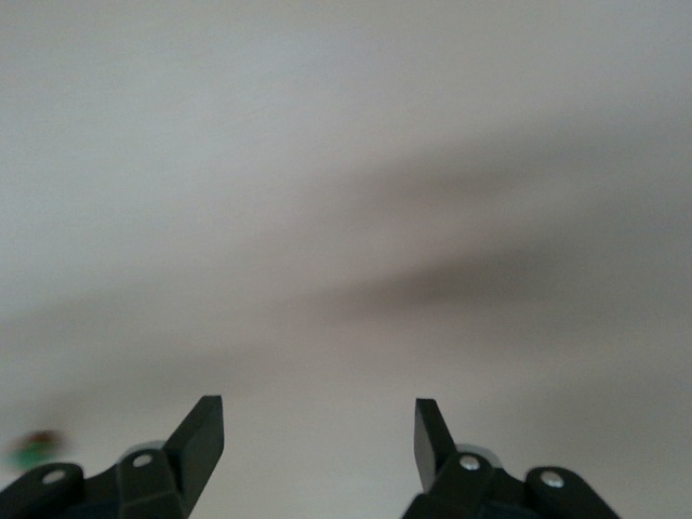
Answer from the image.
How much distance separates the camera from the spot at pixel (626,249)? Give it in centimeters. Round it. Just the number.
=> 29
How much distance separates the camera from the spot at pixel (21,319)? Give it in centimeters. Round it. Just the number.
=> 32
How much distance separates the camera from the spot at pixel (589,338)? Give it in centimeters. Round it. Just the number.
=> 31
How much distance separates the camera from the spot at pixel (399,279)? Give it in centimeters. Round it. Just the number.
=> 30
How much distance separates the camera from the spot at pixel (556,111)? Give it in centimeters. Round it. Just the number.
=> 26
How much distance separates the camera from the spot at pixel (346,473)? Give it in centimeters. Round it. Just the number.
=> 35
